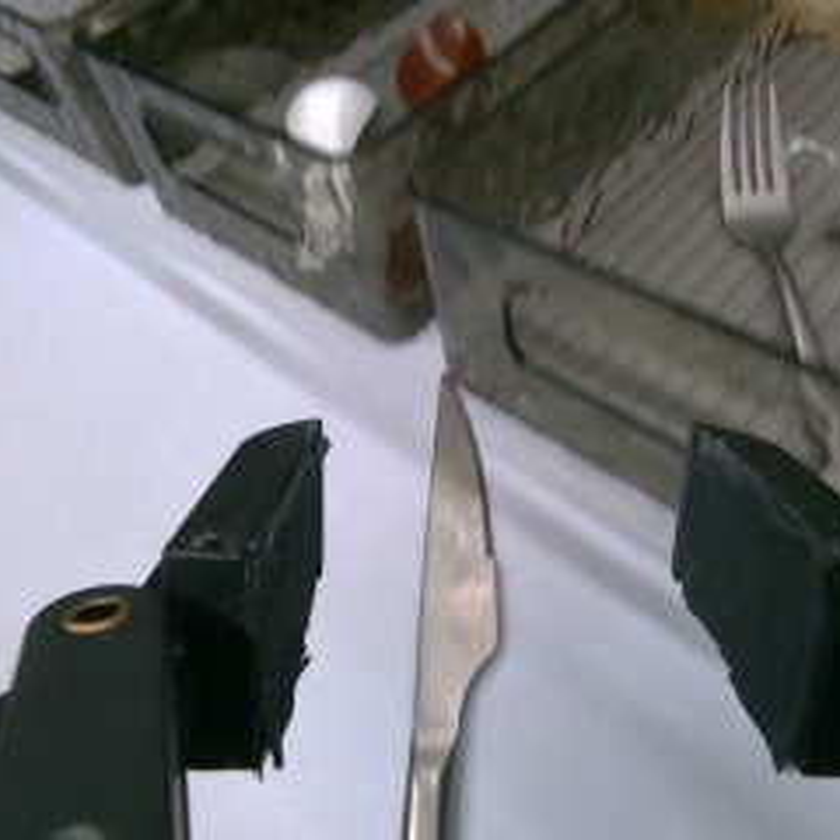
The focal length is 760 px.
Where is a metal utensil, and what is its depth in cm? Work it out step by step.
Location: (456, 638)
Opposite edges: (420, 608), (494, 614)
Apparent size = sqrt((494 - 420)^2 + (614 - 608)^2) = 74 px
True size ≈ 1.9 cm
Depth = focal length * true size / apparent size = 760 * 1.9 / 74 = 19.5 cm
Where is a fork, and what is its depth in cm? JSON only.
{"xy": [754, 145], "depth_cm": 29.4}
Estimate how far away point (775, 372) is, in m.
0.147
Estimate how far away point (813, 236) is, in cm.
26.6
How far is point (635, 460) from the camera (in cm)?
20.8
